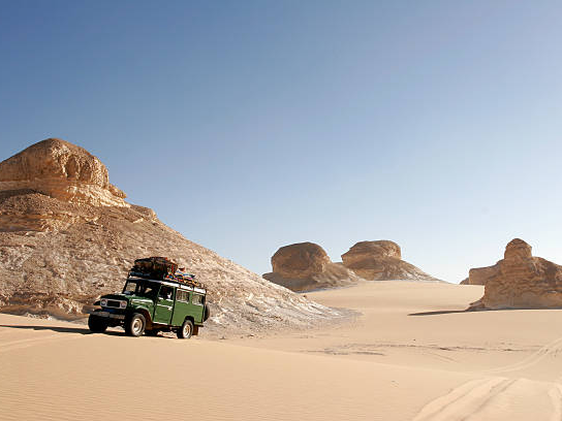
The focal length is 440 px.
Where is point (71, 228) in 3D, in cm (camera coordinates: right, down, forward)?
(-1269, 110, 2692)

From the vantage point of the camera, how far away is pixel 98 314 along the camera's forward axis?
1392 cm

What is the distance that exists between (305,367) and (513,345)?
13436 mm

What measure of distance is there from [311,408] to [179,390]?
224 centimetres

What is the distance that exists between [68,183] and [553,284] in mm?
37041

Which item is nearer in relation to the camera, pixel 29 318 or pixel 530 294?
pixel 29 318

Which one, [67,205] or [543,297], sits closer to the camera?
[67,205]

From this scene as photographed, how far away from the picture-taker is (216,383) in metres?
8.04

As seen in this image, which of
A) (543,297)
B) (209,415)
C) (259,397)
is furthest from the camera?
(543,297)

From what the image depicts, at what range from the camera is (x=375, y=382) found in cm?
885

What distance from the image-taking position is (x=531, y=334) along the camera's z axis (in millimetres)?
22154

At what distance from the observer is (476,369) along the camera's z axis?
44.1ft

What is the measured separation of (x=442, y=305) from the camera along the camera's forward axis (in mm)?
46272

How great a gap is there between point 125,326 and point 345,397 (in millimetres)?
8697

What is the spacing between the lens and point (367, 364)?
11.5m

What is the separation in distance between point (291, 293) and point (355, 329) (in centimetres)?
857

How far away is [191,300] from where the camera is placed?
1681 cm

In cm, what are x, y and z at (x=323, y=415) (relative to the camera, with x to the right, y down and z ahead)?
(62, 298, 634)

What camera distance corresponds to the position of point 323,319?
30.4m

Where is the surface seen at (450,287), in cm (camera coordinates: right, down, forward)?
(2522, 1143, 6418)

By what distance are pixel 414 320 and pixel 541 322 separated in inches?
304

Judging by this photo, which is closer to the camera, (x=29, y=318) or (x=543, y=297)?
(x=29, y=318)

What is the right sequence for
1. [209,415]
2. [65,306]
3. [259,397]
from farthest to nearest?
[65,306] → [259,397] → [209,415]
